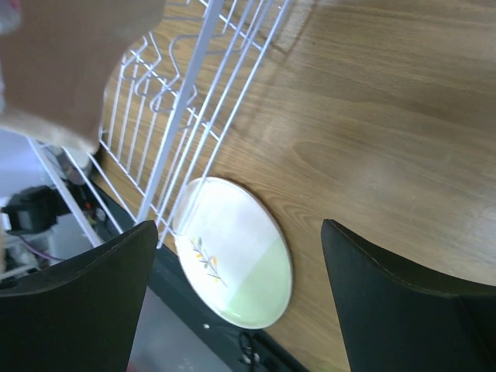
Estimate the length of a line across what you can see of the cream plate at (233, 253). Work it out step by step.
Real size: about 20.6 cm
Edges: (196, 180), (269, 325)
Apparent size = sqrt((269 - 196)^2 + (325 - 180)^2) = 162 px
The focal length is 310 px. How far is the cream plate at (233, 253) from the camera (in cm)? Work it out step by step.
Distance from the camera = focal length * real size / apparent size = 310 * 20.6 / 162 = 39.4 cm
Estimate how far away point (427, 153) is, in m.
0.232
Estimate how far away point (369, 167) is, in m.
0.264
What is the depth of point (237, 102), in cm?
33.5
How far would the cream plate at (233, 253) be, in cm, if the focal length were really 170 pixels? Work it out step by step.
Distance from the camera = focal length * real size / apparent size = 170 * 20.6 / 162 = 21.6 cm
